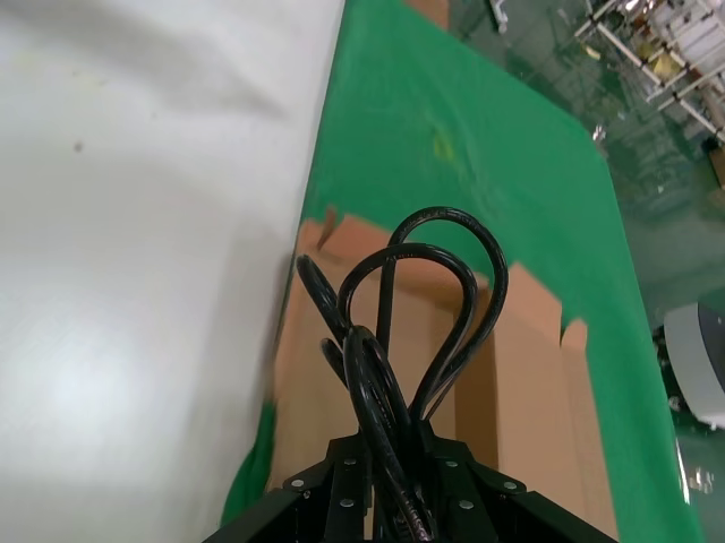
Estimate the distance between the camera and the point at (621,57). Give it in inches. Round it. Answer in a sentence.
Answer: The camera is separated from the point at (621,57) by 155 inches.
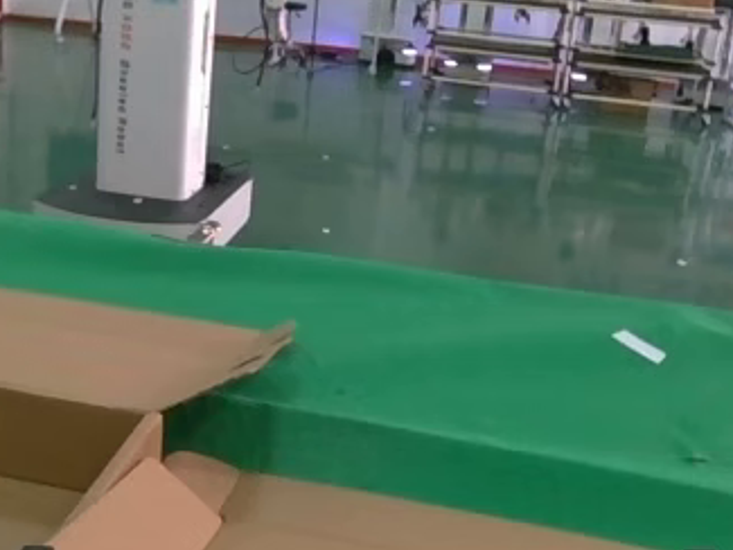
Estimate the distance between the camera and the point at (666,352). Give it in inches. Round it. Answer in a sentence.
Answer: The camera is separated from the point at (666,352) by 27 inches.
